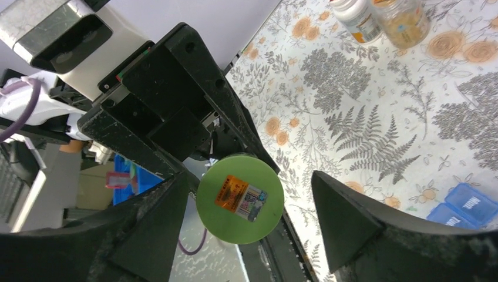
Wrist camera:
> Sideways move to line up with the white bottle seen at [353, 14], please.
right by 5.7 in
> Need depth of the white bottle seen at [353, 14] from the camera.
14.1 in
